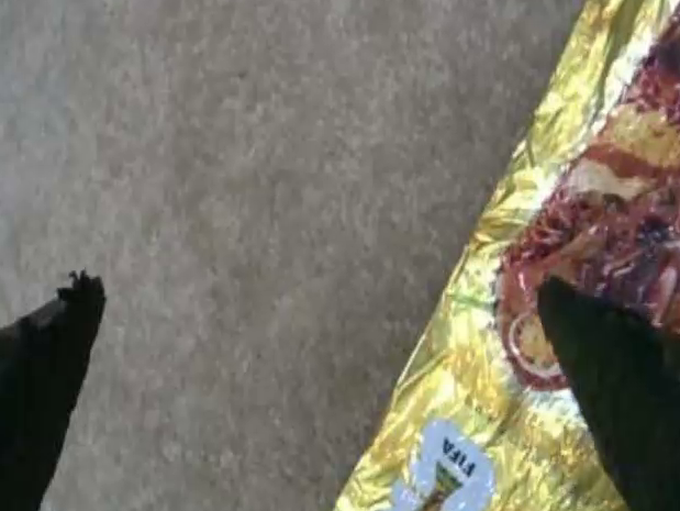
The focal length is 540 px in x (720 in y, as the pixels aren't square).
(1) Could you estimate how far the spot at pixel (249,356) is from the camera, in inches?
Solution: 7.9 inches.
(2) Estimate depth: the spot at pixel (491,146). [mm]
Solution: 178 millimeters.
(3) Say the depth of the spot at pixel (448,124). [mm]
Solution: 185 millimeters.
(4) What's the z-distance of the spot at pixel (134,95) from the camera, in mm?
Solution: 248 millimeters.
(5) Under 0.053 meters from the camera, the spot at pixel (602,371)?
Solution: No.
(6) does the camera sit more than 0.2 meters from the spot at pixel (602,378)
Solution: No.
